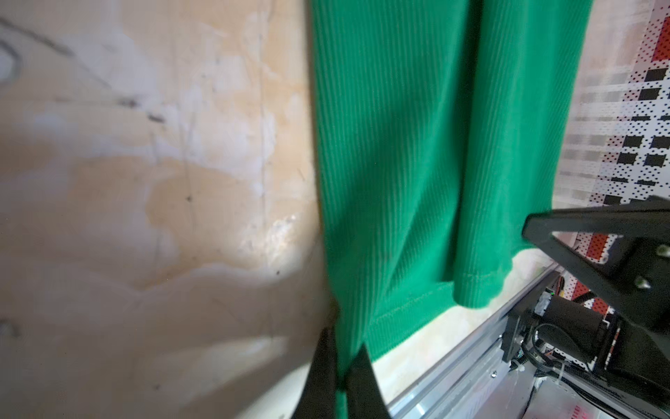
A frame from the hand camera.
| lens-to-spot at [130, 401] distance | 61mm |
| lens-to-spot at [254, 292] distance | 75mm |
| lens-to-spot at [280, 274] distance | 79mm |
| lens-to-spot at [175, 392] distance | 67mm |
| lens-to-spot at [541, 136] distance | 148mm |
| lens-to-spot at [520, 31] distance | 87mm |
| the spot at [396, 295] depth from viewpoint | 109mm |
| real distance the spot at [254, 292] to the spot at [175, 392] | 33mm |
